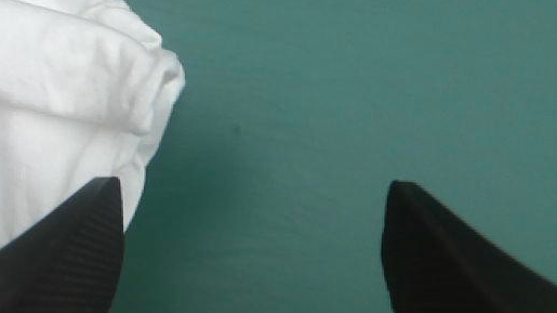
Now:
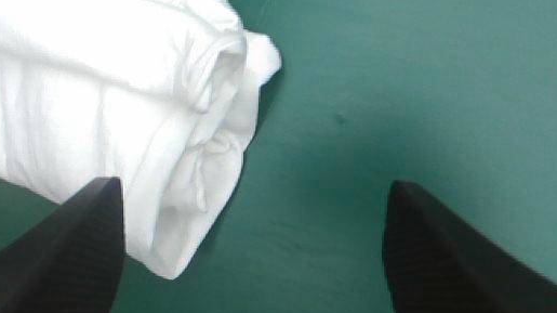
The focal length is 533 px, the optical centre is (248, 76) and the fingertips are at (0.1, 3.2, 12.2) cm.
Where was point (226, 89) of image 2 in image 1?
[154, 108]
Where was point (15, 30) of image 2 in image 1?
out of view
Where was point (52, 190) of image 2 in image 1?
out of view
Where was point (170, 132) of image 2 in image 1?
[96, 158]
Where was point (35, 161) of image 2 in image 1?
out of view
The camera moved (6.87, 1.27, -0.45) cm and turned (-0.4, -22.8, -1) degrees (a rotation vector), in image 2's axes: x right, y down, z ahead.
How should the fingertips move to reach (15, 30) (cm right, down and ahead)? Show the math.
In image 1: out of view, so can't triangulate
Estimated depth ≈ 26.1 cm
Right of the camera = (x - centre x) · depth / focal length = (15 - 248) · 26.1 / 533 = -11.4 cm
Down from the camera = (y - centre y) · depth / focal length = (30 - 76) · 26.1 / 533 = -2.3 cm
From the fingertips = (right, down, depth) - fingertips = (-11.4, -2.3, 26.1) - (0.1, 3.2, 12.2) = (-11.5, -5.5, 13.9) cm
If I closed now, would that point be between the fingertips? no
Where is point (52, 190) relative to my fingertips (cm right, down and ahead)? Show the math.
In image 1: out of view, so can't triangulate
Estimated depth ≈ 26.0 cm
Right of the camera = (x - centre x) · depth / focal length = (52 - 248) · 26.0 / 533 = -9.6 cm
Down from the camera = (y - centre y) · depth / focal length = (190 - 76) · 26.0 / 533 = 5.6 cm
From the fingertips = (right, down, depth) - fingertips = (-9.6, 5.6, 26.0) - (0.1, 3.2, 12.2) = (-9.7, 2.4, 13.8) cm
If I closed now, would that point be between the fingertips? no
